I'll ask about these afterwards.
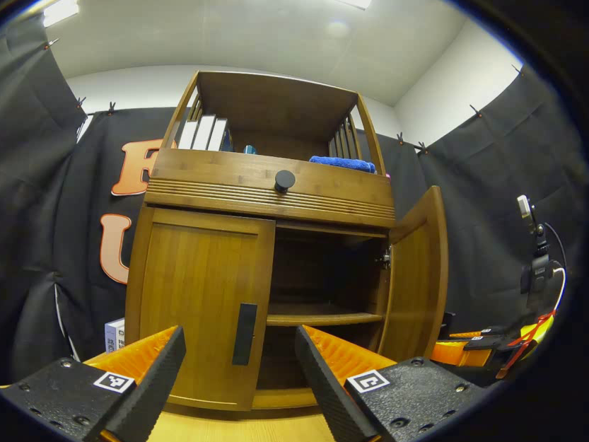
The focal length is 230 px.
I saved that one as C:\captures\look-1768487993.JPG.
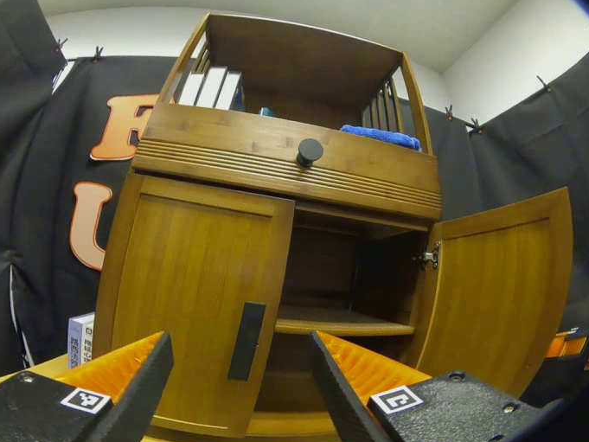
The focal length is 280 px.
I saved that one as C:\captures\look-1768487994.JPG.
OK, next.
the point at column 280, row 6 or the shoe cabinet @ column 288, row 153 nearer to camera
Weighing the point at column 280, row 6 against the shoe cabinet @ column 288, row 153 for camera distance, the nearer is the shoe cabinet @ column 288, row 153.

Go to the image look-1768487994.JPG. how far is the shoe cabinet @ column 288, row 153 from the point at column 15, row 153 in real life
The vector from the point at column 15, row 153 to the shoe cabinet @ column 288, row 153 has a length of 950 millimeters.

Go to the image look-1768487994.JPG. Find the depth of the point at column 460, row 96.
The distance between the camera and the point at column 460, row 96 comes out to 1685 millimeters.

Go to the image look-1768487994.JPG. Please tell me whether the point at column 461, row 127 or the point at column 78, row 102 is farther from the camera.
Depth comparison of the point at column 461, row 127 and the point at column 78, row 102: the farther is the point at column 461, row 127.

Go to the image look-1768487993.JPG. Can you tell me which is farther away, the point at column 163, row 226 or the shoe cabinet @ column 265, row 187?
Comparing how far the point at column 163, row 226 and the shoe cabinet @ column 265, row 187 are from the camera, the farther is the shoe cabinet @ column 265, row 187.

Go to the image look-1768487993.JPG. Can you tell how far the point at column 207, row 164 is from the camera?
Seen from the camera, the point at column 207, row 164 lies at a depth of 453 millimeters.

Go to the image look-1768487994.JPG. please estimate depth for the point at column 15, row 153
The point at column 15, row 153 lies at roughly 557 millimeters from the camera.

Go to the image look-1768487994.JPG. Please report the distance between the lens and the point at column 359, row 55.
Seen from the camera, the point at column 359, row 55 lies at a depth of 690 millimeters.

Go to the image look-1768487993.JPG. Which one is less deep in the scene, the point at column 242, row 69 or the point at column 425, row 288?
Of the point at column 242, row 69 and the point at column 425, row 288, the shallower in depth is the point at column 425, row 288.

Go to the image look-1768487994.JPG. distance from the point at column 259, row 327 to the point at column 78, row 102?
The direct distance between the point at column 259, row 327 and the point at column 78, row 102 works out to 1136 millimeters.

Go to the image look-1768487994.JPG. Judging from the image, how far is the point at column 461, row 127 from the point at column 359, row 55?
The real-world distance between the point at column 461, row 127 and the point at column 359, row 55 is approximately 706 millimeters.

